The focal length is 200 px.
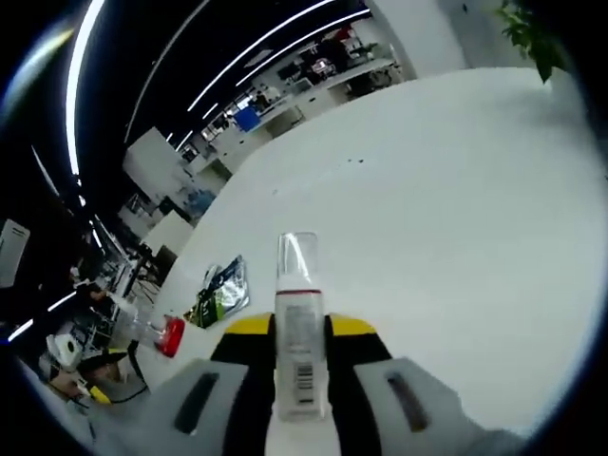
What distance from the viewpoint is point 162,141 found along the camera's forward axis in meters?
3.603

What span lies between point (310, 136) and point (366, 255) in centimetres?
57.5

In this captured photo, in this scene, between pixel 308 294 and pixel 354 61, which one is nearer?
pixel 308 294

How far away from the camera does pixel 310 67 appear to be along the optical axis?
11.330 ft

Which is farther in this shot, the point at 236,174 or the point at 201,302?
the point at 236,174

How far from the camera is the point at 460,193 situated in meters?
0.191

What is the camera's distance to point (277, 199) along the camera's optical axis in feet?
1.503

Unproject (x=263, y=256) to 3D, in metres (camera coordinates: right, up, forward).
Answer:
(-0.068, -0.052, 0.340)

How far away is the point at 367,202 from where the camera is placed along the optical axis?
281 mm

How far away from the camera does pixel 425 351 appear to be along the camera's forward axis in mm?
120

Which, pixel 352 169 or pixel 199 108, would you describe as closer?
pixel 352 169

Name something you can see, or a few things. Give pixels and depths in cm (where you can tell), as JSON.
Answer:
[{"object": "sachets", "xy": [220, 290], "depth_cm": 34.5}, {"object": "table", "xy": [446, 209], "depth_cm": 19.2}, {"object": "clear cap", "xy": [297, 263]}]

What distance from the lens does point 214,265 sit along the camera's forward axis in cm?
43.1

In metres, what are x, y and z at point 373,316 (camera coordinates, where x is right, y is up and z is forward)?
(0.069, -0.087, 0.172)

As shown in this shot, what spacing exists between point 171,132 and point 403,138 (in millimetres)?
5882

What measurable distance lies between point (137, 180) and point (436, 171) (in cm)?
524.2

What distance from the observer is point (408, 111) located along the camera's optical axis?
15.95 inches

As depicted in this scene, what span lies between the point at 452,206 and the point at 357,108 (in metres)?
0.597
